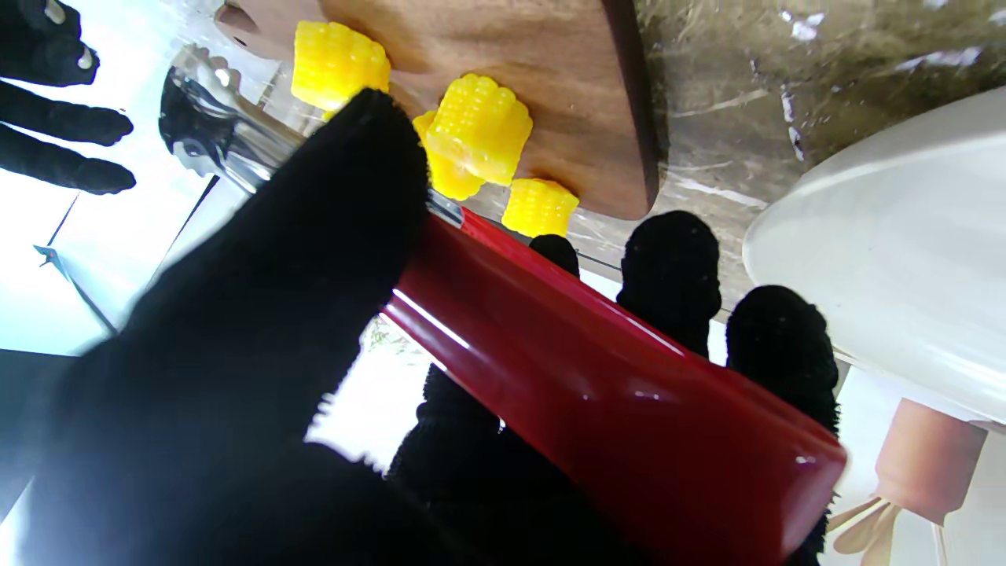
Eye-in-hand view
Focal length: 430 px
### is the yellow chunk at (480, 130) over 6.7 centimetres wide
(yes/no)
no

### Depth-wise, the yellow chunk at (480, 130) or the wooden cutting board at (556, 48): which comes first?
The wooden cutting board is closest.

